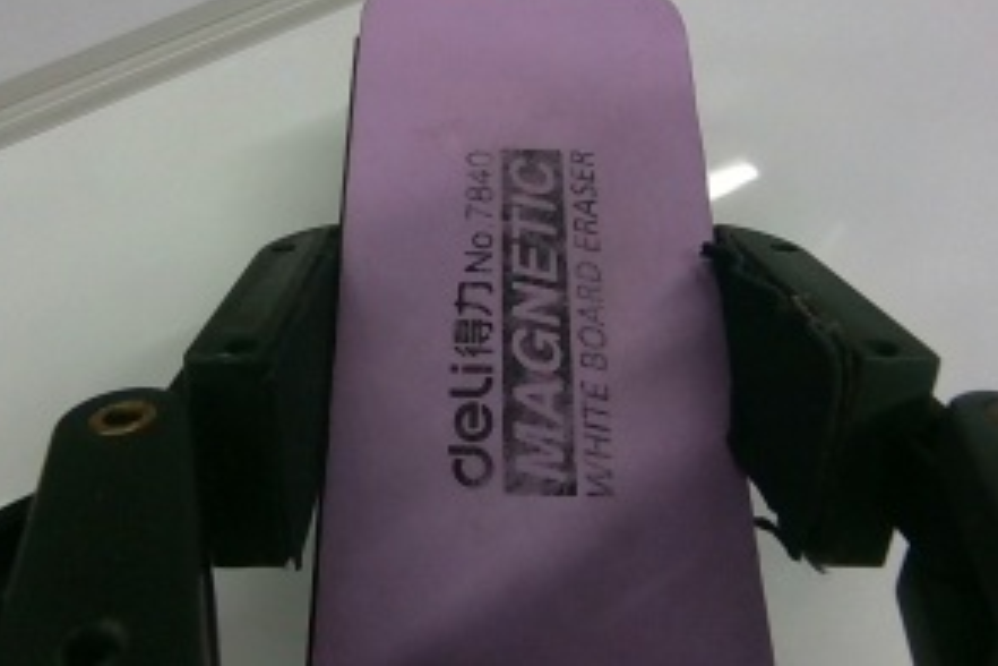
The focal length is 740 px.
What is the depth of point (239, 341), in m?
0.070
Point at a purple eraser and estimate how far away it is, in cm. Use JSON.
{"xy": [538, 531], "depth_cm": 7.6}
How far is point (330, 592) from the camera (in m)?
0.073
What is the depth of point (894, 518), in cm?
6.8
